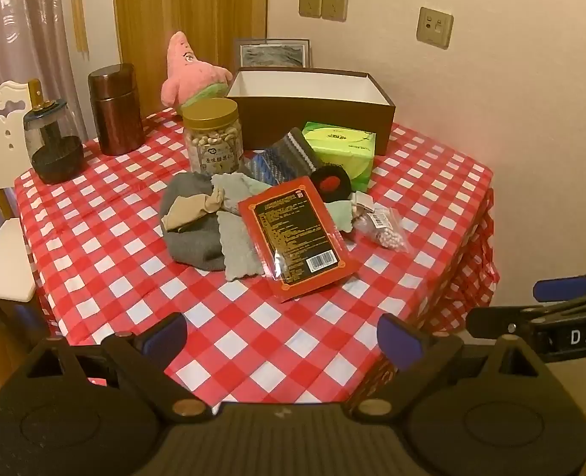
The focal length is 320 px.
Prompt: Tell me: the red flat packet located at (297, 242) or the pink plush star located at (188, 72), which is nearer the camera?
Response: The red flat packet, it seems.

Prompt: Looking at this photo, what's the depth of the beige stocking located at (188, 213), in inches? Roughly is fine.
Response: It's about 17 in away.

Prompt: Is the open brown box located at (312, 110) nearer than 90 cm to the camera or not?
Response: Yes

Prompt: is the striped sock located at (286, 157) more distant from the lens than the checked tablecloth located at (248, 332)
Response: Yes

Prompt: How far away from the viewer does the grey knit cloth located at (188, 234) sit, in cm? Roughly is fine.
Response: The camera is 43 cm from the grey knit cloth located at (188, 234).

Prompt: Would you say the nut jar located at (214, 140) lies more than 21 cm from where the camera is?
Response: Yes

